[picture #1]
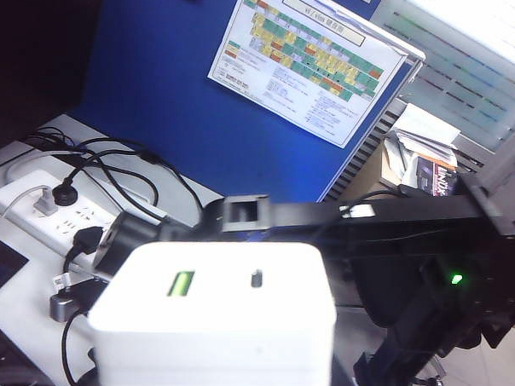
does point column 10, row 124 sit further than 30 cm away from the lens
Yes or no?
yes
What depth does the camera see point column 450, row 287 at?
36.9 cm
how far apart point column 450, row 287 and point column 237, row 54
52.3 cm
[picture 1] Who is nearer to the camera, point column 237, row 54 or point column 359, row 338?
point column 237, row 54
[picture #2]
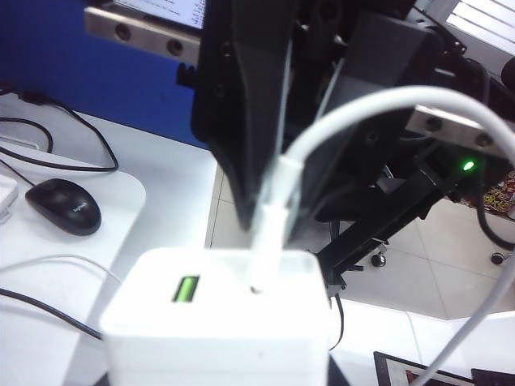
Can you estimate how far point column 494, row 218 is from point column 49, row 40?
274.0 cm
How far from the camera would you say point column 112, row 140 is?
73.6 cm
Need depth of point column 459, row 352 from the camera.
66.7 cm
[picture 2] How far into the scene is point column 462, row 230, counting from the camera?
230.7 cm
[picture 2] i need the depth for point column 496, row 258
218.6 cm
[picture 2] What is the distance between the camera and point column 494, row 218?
249.3 cm
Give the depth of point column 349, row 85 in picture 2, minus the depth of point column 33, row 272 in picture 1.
-40.1 cm
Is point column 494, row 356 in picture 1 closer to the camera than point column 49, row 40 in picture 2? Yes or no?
no
